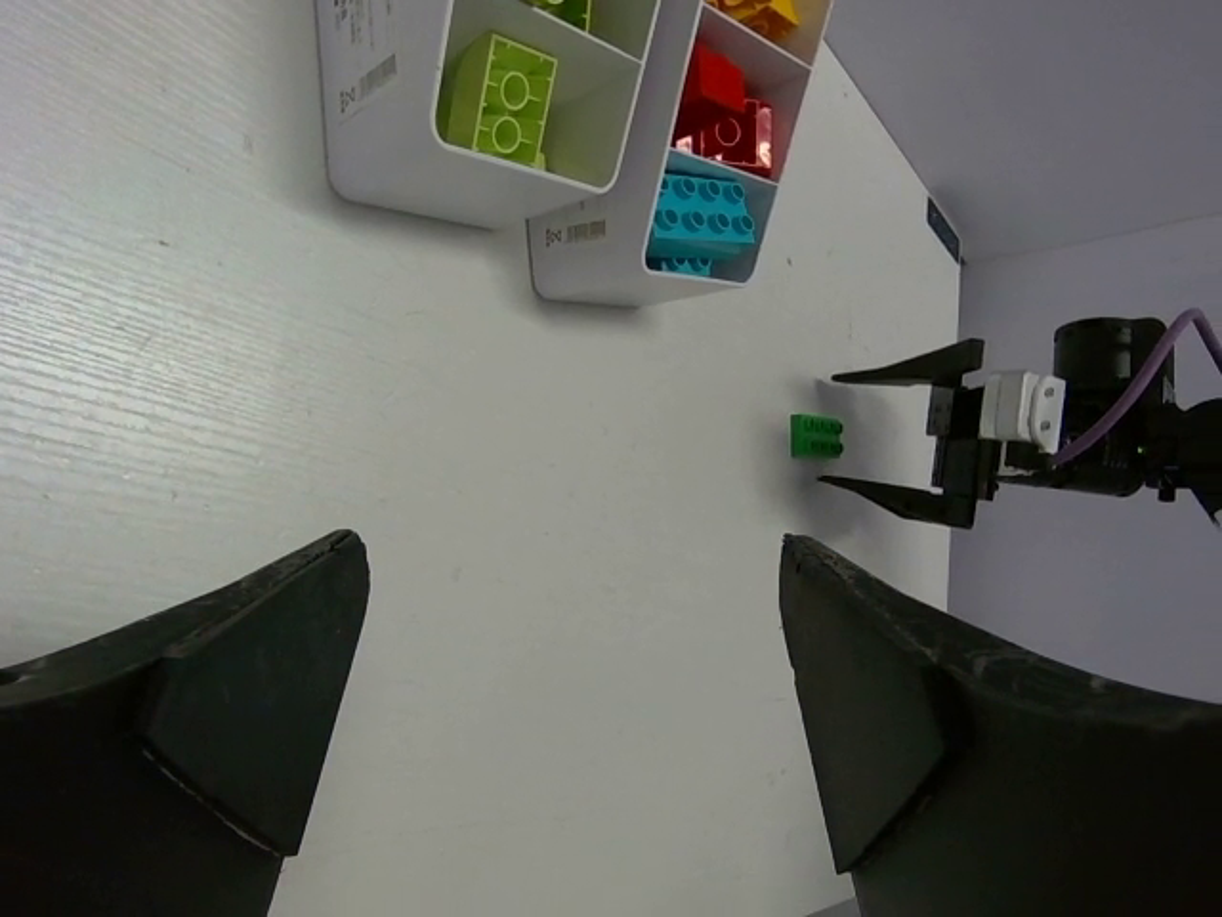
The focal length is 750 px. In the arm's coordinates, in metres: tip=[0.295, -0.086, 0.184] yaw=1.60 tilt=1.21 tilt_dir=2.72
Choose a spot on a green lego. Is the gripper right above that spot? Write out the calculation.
Green lego: at (493, 109)
Going straight down, the gripper lands at: (214, 550)
Offset right in the picture ≈ 0.065 m
Offset up in the picture ≈ 0.168 m
Picture right, in the arm's axes = (cos(yaw), sin(yaw)) = (cos(1.60), sin(1.60)) = (-0.029, 1.000)
Picture up, in the arm's axes = (-sin(yaw), cos(yaw)) = (-1.000, -0.029)
Move = offset right · picture right + offset up · picture up = 0.065 · (-0.029, 1.000) + 0.168 · (-1.000, -0.029) = (-0.170, 0.060) m
Goal = tip + move = (0.295, -0.086) + (-0.170, 0.060) = (0.125, -0.026) m
Distance to move = √((-0.170)² + 0.060²) = 0.180 m
Lined up (within 0.02 m)? 0.180 ≥ 0.02, so no
